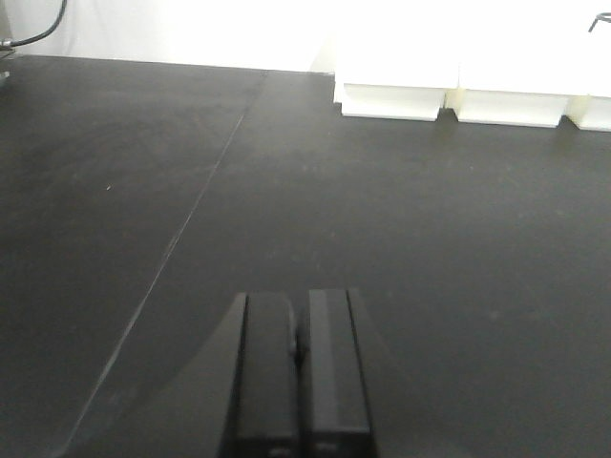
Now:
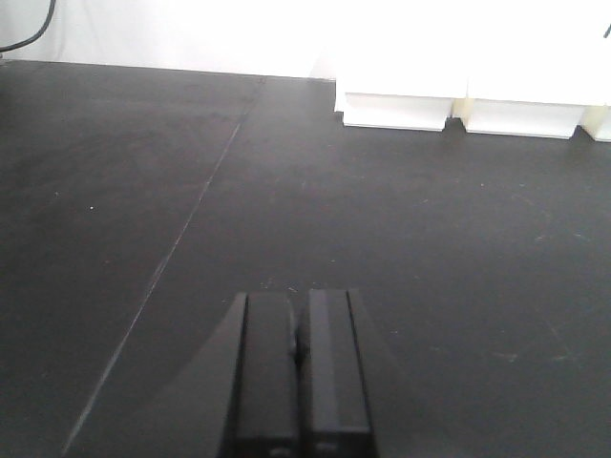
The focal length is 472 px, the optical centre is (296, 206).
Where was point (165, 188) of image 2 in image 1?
[175, 171]
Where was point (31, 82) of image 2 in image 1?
[44, 75]
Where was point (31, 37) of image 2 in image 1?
[42, 33]
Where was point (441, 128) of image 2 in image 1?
[434, 118]
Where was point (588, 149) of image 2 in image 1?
[573, 136]
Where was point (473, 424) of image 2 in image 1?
[455, 367]
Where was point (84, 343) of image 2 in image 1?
[108, 300]
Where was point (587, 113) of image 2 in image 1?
[572, 103]
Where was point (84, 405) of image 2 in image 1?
[111, 350]
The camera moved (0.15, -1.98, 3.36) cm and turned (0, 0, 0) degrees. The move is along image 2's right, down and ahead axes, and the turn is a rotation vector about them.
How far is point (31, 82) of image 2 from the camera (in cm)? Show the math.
In image 1: (44, 75)
Lens distortion: small
Without the rotation = (44, 75) rotated by (0, 0, 0) degrees = (44, 75)
Shift in x = 44 - 31 = 13 px
Pixels from centre = 44 - 296 = -252 px
Depth = (focal length * move right - pixels from centre * move ahead) / shift = (472 * 0.15 - (-252) * 3.36) / 13 = (70.8 - (-846.72)) / 13 = 917.52 / 13 = 70.6 cm
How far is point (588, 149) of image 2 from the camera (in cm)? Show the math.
In image 1: (573, 136)
Lens distortion: small
Without the rotation = (573, 136) rotated by (0, 0, 0) degrees = (573, 136)
Shift in x = 573 - 588 = -15 px
Pixels from centre = 573 - 296 = 277 px
Depth = (focal length * move right - pixels from centre * move ahead) / shift = (472 * 0.15 - 277 * 3.36) / (-15) = (70.8 - 930.72) / (-15) = -859.92 / (-15) = 57.3 cm
